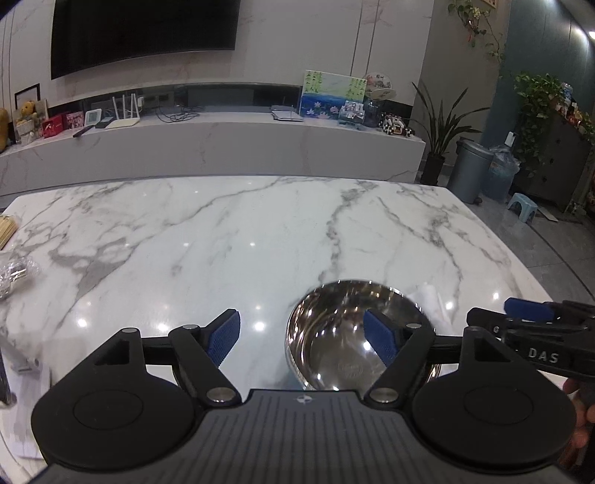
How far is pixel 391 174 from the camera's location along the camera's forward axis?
1548 mm

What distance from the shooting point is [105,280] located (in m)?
0.28

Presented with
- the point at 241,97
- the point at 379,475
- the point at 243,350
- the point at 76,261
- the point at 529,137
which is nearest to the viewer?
the point at 379,475

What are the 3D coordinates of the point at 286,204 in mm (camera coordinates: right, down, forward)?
(-27, -74, 463)

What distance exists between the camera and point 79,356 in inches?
7.66

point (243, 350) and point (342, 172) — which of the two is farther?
point (342, 172)

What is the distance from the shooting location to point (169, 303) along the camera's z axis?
0.27 m

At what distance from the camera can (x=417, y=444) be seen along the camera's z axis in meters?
0.04

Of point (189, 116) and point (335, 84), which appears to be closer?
point (189, 116)

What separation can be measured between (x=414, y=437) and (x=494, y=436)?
0.02 meters

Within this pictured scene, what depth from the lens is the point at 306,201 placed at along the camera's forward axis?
0.48 m

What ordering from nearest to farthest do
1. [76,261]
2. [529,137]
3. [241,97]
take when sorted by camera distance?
[76,261] < [241,97] < [529,137]

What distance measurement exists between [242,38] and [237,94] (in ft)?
1.10

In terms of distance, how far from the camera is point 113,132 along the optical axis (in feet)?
3.53

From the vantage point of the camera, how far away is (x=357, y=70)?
1362 millimetres

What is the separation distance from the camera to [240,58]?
121.1 centimetres

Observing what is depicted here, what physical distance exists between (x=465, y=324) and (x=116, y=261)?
455 millimetres

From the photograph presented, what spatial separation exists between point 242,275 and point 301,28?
1479mm

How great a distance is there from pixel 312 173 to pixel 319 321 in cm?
131.7

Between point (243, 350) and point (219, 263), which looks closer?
point (243, 350)

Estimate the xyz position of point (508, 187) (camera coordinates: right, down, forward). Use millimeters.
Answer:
(1594, -471, 1687)

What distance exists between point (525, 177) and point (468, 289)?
2.24m

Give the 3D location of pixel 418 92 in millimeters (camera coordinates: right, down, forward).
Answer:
(734, -992, 1454)
